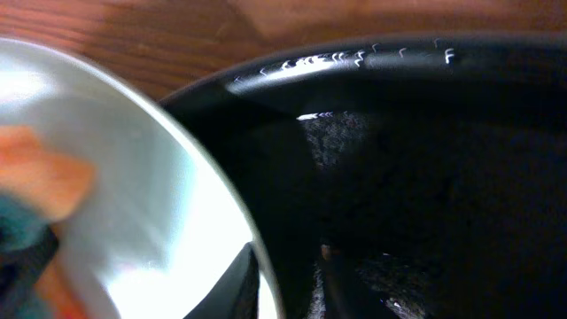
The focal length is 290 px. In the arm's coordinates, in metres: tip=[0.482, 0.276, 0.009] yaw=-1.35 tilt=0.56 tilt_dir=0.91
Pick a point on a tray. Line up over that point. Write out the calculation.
Tray: at (354, 66)
Going straight down, the gripper lands at: (290, 254)
Error right in the picture ≈ 0.025 m
Error up in the picture ≈ 0.060 m
Picture right, in the arm's axes = (cos(yaw), sin(yaw)) = (cos(-1.35), sin(-1.35)) = (0.219, -0.976)
Picture up, in the arm's axes = (-sin(yaw), cos(yaw)) = (0.976, 0.219)
Move = error right · picture right + error up · picture up = 0.025 · (0.219, -0.976) + 0.060 · (0.976, 0.219) = (0.064, -0.011) m
Target = tip + move = (0.482, 0.276) + (0.064, -0.011) = (0.546, 0.265) m
Distance to move = √(0.064² + (-0.011)²) = 0.065 m
Already lined up (within 0.02 m)? 0.065 ≥ 0.02, so no
